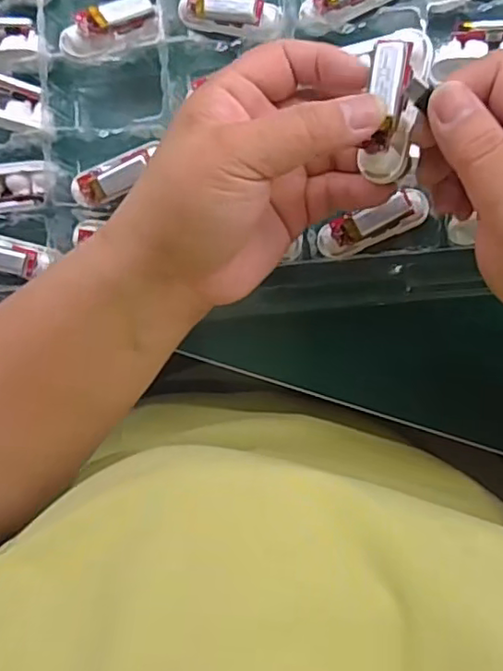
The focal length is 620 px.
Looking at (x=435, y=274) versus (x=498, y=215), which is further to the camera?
(x=435, y=274)

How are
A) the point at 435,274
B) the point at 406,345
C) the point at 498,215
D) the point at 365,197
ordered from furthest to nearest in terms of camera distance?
the point at 406,345, the point at 435,274, the point at 365,197, the point at 498,215

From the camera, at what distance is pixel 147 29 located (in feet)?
1.149

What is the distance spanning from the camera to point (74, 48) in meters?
0.338

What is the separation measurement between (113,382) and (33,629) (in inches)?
4.56

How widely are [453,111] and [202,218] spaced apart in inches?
4.03

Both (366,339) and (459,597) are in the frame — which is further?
(366,339)

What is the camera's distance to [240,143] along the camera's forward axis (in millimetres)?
226

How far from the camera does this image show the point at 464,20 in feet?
1.040

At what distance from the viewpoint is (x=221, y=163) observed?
0.225m

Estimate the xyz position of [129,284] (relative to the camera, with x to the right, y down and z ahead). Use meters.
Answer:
(-0.049, -0.022, 0.255)

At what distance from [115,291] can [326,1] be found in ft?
0.662

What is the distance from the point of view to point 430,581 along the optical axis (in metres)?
0.227

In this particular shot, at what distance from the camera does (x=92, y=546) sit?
231 millimetres

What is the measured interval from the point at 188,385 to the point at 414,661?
0.317 metres

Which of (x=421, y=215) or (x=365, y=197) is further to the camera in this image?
(x=421, y=215)

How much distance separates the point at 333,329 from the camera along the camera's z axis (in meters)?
0.443

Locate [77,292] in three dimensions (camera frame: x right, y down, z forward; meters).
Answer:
(-0.072, -0.019, 0.263)

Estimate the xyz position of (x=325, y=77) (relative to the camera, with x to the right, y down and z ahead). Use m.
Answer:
(0.032, -0.112, 0.258)

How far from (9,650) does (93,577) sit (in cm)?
3.4

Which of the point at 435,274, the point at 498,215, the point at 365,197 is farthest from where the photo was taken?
the point at 435,274

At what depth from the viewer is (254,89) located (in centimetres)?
25.6

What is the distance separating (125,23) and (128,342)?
0.611 ft
